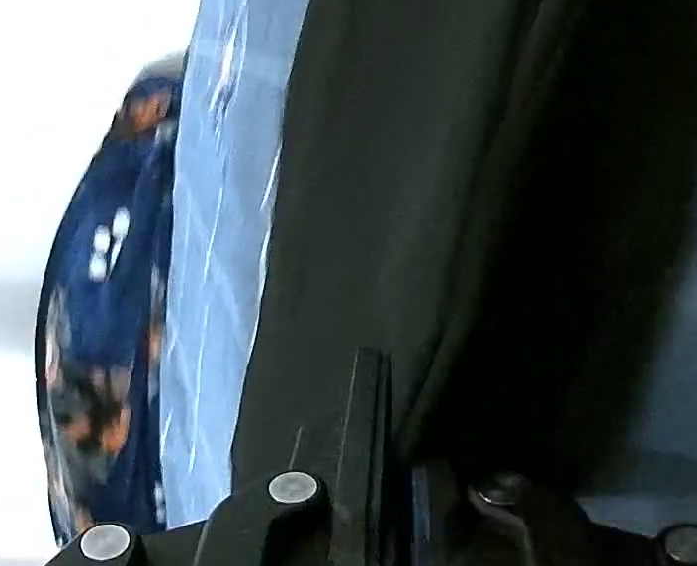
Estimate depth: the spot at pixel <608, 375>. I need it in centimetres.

9.7 centimetres

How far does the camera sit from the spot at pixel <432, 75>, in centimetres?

12.5 centimetres

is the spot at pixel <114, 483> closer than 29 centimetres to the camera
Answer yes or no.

no

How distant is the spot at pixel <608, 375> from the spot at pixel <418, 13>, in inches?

3.6 inches

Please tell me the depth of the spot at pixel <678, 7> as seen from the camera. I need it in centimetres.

7.8 centimetres

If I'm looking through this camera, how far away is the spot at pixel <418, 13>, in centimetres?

13.2 centimetres

